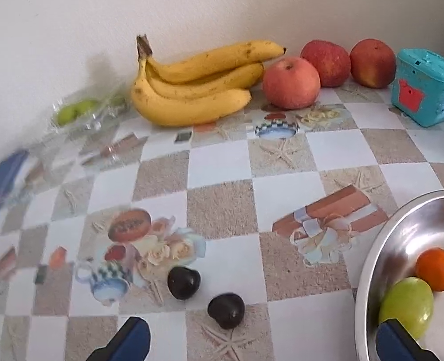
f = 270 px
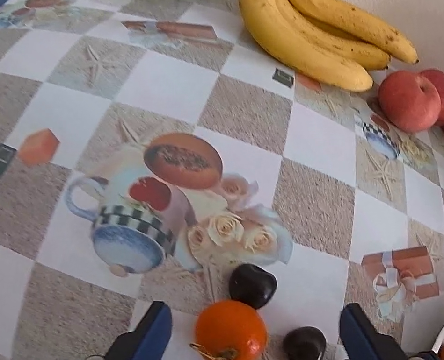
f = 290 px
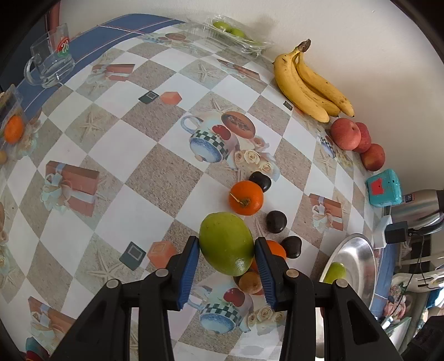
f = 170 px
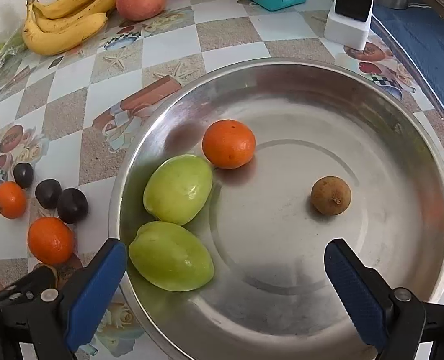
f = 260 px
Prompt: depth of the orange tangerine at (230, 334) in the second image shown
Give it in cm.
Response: 11.8 cm

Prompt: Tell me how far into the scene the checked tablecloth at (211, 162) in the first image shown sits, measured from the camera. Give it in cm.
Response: 29.8 cm

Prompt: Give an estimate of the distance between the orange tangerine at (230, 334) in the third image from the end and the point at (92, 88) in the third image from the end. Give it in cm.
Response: 19.4 cm

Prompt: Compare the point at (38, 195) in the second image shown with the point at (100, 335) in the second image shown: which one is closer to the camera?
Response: The point at (100, 335) in the second image shown

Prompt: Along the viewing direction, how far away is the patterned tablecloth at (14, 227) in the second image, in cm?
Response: 14.3 cm

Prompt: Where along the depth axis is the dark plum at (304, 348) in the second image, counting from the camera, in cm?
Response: 13.6 cm

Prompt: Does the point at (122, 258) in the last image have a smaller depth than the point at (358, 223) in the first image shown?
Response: Yes

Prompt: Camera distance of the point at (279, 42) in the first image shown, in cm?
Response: 40.6 cm

